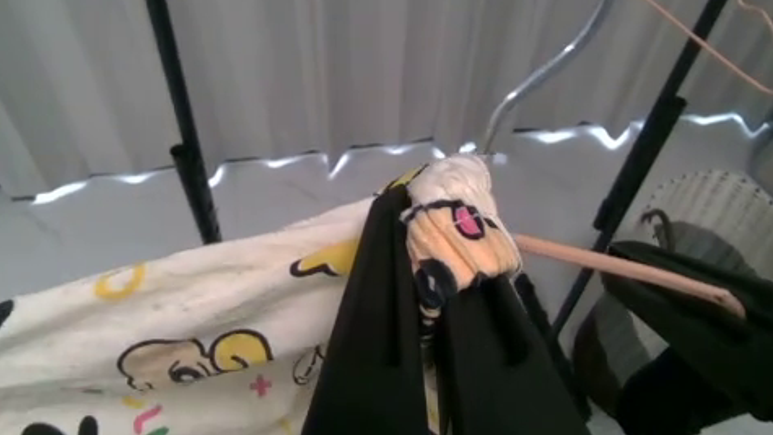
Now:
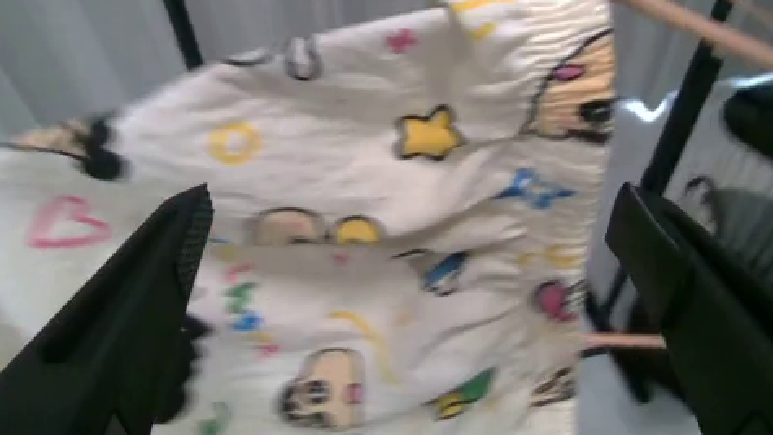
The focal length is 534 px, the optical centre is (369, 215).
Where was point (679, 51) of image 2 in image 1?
[649, 77]
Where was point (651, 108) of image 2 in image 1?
[614, 137]
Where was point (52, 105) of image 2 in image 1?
[12, 71]
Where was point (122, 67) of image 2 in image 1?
[91, 40]
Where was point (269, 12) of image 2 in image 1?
[249, 1]
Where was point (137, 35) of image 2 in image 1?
[109, 8]
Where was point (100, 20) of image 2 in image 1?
out of view
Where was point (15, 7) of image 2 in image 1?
out of view
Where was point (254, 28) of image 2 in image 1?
[233, 15]
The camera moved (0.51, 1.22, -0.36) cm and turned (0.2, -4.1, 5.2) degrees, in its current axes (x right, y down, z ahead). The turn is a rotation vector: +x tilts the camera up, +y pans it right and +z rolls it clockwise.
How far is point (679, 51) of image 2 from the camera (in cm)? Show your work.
In image 1: (649, 77)
Lens distortion: small
Without the rotation = (649, 77) rotated by (-0.2, 4.1, -5.2) degrees = (685, 46)
Disparity in x = 685 − 679 = 6 px, too small to triangulate
Depth ≈ 168.8 cm
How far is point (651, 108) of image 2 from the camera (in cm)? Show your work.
In image 1: (614, 137)
Lens distortion: small
Without the rotation = (614, 137) rotated by (-0.2, 4.1, -5.2) degrees = (653, 112)
Disparity in y = 112 − 108 = 4 px, too small to triangulate
Depth ≈ 183.3 cm
